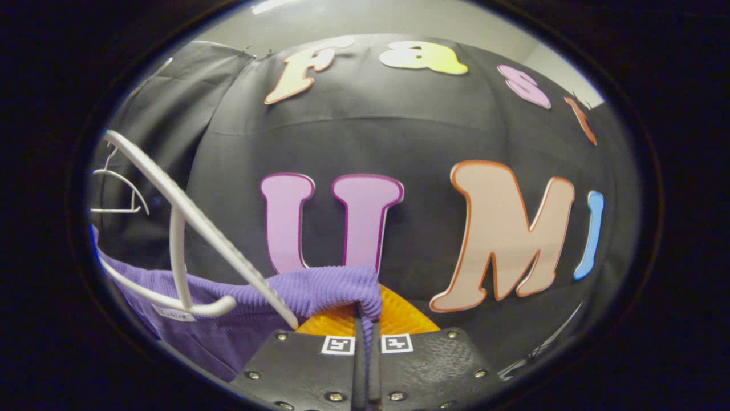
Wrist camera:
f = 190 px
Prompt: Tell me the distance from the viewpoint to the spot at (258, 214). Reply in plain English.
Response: The distance from the camera to the spot at (258, 214) comes out to 14.1in.

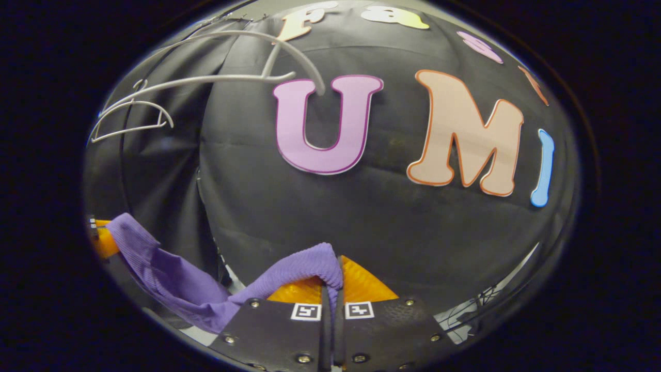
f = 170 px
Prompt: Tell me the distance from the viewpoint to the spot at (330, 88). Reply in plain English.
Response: The distance from the camera to the spot at (330, 88) comes out to 13.6in.

